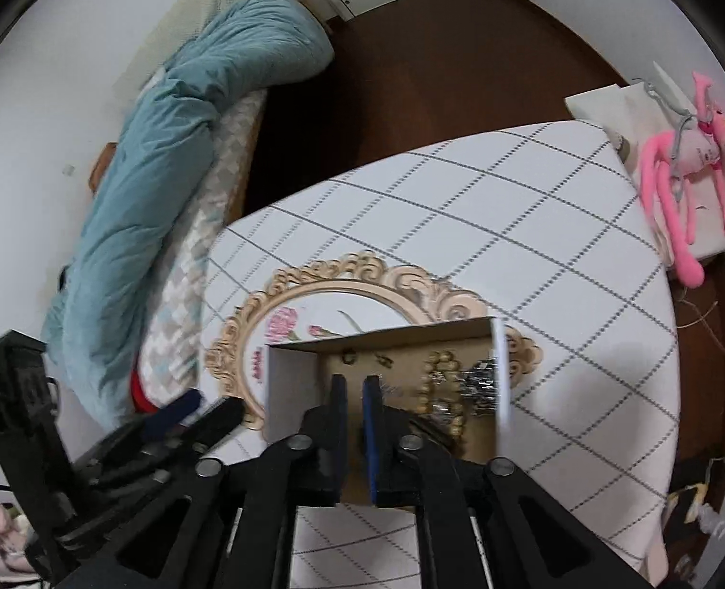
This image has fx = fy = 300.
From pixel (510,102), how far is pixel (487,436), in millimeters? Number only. 949
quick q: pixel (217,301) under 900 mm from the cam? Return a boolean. true
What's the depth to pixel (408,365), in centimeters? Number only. 24
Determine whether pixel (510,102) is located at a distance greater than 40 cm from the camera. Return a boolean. true
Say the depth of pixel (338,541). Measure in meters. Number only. 0.23
